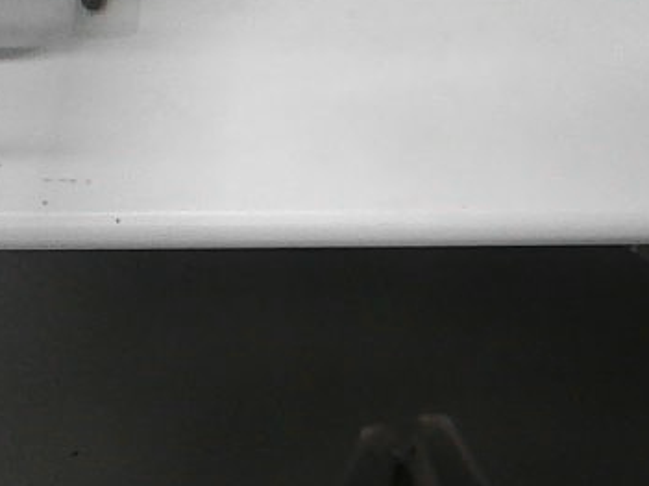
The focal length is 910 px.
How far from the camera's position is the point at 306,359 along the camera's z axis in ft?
3.748

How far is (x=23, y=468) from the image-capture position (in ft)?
3.664

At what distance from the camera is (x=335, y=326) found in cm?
115.6

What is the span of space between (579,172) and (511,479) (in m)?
0.753

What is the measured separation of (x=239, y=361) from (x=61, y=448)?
23.0 cm

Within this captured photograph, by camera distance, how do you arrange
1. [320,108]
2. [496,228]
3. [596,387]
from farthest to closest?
[596,387] → [320,108] → [496,228]

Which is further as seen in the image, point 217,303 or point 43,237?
point 217,303

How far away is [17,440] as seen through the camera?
113.1cm

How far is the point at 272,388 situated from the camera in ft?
3.711

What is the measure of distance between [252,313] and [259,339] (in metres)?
0.036

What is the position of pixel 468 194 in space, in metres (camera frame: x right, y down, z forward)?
(0.062, -0.021, 0.387)

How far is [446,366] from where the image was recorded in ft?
3.691

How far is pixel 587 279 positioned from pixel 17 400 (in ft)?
2.383

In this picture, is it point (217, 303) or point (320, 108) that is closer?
point (320, 108)

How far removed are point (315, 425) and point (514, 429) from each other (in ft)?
0.795

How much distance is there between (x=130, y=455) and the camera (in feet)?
3.651

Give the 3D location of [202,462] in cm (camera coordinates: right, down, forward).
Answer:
(-14.4, 26.2, 110.2)

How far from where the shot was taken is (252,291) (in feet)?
3.880

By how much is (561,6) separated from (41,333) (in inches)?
36.29

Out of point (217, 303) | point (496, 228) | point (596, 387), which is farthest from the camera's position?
point (217, 303)

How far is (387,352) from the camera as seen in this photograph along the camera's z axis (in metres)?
1.138

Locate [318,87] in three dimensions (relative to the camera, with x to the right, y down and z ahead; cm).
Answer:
(-0.2, -7.0, 41.4)

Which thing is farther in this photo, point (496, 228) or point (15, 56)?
point (15, 56)
